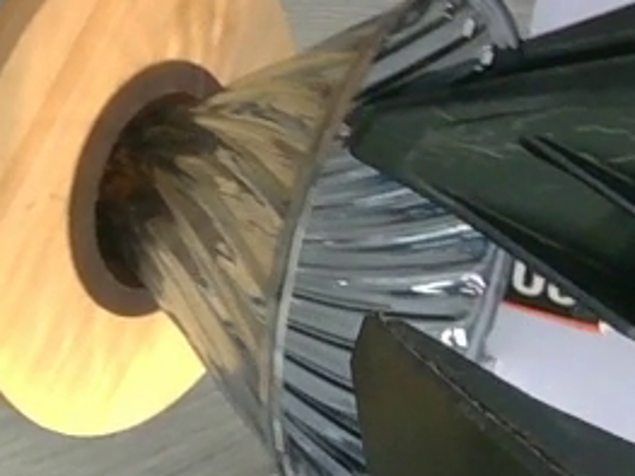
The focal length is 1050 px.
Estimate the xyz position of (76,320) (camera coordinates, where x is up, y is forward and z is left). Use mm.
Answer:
(-18, 225, 53)

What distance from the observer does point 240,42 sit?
25.4 cm

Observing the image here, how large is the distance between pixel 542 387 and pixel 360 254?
0.699 m

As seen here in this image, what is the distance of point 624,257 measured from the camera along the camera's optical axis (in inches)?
9.81

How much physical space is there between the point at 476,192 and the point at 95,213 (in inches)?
3.33

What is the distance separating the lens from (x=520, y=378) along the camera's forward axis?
0.939m

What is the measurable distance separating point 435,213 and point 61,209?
9.4cm

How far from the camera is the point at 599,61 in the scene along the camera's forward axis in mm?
235

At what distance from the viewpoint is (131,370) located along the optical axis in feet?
0.812

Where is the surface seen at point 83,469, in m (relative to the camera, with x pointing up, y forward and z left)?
(-0.108, 0.477, 0.109)

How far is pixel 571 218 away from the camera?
246 millimetres

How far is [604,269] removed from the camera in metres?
0.251

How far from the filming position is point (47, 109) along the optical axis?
0.202 metres

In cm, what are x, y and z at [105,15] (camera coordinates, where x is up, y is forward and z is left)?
(4.6, 21.0, 4.4)

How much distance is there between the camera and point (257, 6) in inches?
10.11
